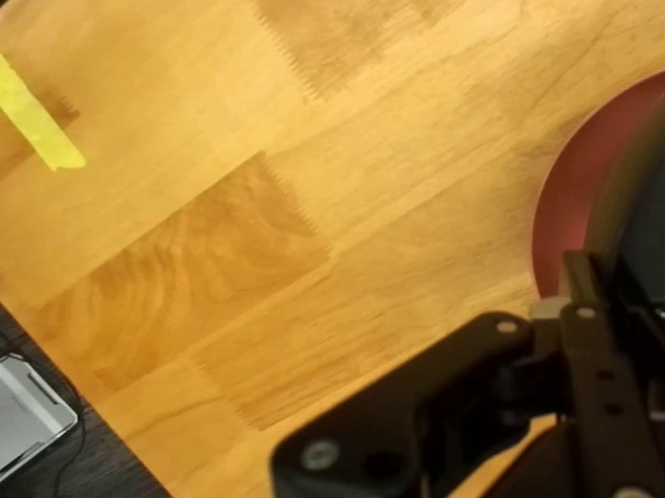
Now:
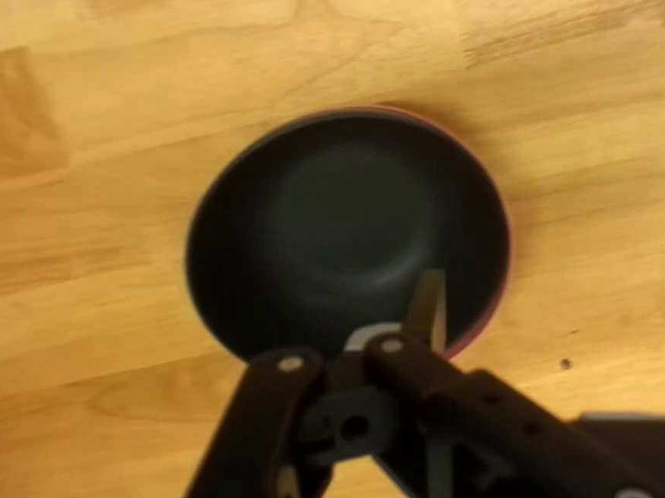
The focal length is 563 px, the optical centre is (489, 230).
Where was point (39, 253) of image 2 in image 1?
[323, 357]
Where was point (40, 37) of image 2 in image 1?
[273, 137]
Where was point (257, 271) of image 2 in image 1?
hidden
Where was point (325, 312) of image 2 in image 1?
hidden
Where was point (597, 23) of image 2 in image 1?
out of view
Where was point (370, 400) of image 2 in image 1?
on the gripper
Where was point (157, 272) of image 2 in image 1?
hidden
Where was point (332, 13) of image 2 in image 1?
out of view
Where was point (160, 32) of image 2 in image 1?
[385, 87]
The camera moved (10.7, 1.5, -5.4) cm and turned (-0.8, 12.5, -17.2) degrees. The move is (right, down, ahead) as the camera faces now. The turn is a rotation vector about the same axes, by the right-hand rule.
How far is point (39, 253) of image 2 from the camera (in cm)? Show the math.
In image 1: (323, 357)
Lens distortion: small
Without the rotation = (323, 357) rotated by (0.8, -12.5, 17.2) degrees = (147, 282)
Shift in x = 147 - 39 = 108 px
Pixels from centre = 147 - 489 = -342 px
Depth = (focal length * move right - pixels from centre * move ahead) / shift = (563 * 10.7 - (-342) * (-5.4)) / 108 = (6024.1 - 1846.8) / 108 = 4177.3 / 108 = 38.7 cm
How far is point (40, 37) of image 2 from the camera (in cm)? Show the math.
In image 1: (273, 137)
Lens distortion: small
Without the rotation = (273, 137) rotated by (0.8, -12.5, 17.2) degrees = (163, 32)
Shift in x = 163 - 40 = 123 px
Pixels from centre = 163 - 489 = -326 px
Depth = (focal length * move right - pixels from centre * move ahead) / shift = (563 * 10.7 - (-326) * (-5.4)) / 123 = (6024.1 - 1760.4) / 123 = 4263.7 / 123 = 34.7 cm
